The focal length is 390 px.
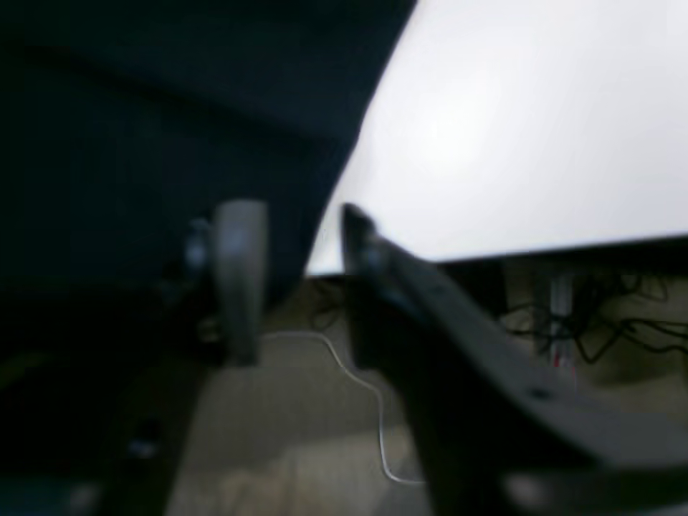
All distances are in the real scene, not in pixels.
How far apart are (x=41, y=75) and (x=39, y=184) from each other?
0.036m

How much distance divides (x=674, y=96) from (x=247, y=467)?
98.1 cm

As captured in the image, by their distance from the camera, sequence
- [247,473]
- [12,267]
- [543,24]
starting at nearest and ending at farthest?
[12,267] < [543,24] < [247,473]

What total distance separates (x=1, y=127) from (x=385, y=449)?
105.4 centimetres

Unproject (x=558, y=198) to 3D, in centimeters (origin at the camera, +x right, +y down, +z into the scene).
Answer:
(9.4, -2.6, 18.5)

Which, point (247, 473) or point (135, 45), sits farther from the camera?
point (247, 473)

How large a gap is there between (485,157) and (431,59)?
0.150 feet

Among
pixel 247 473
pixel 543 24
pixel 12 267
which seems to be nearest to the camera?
pixel 12 267

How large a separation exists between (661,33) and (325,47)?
0.535 ft

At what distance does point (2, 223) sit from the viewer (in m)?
0.116

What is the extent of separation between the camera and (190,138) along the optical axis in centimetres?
13.3

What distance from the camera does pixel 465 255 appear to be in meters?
0.172

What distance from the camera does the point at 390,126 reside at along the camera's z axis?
15.9 cm

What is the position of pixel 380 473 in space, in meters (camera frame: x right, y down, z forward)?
(0.087, 0.543, 1.003)

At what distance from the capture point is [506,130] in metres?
0.175

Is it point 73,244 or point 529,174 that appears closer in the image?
point 73,244

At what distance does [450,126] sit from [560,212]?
65 mm

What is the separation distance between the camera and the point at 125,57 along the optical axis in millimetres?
125

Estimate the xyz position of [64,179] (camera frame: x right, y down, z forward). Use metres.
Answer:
(-0.093, -0.026, 0.121)

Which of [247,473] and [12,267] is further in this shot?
[247,473]

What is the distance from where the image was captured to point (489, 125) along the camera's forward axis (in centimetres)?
17.3

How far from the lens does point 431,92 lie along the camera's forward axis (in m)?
0.164

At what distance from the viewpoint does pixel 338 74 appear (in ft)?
0.483
